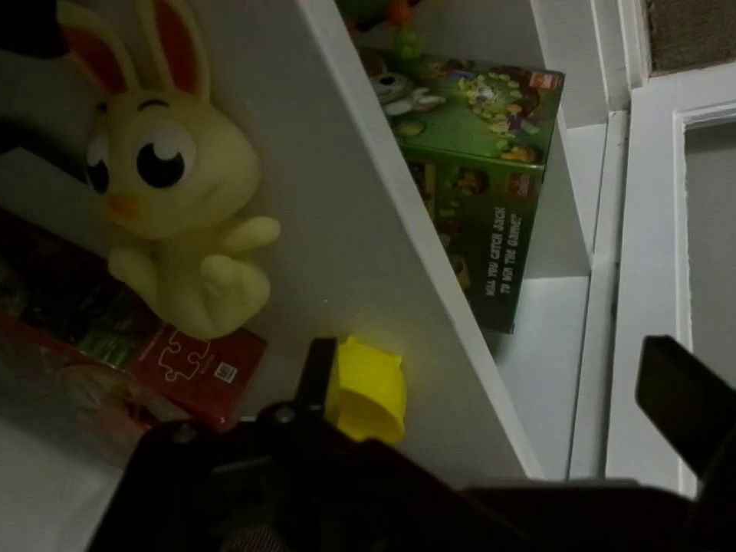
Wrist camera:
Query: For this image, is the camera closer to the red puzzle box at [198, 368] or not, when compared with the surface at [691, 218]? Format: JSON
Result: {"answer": true}
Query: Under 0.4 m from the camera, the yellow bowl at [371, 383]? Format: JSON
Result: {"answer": true}
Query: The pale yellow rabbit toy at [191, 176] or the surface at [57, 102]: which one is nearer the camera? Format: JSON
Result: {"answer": "pale yellow rabbit toy at [191, 176]"}
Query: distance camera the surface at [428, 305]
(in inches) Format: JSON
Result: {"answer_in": 9.8}
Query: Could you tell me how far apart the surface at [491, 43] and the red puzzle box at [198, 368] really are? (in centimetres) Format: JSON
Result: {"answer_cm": 32.0}
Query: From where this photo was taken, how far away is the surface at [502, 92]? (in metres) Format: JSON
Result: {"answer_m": 0.413}
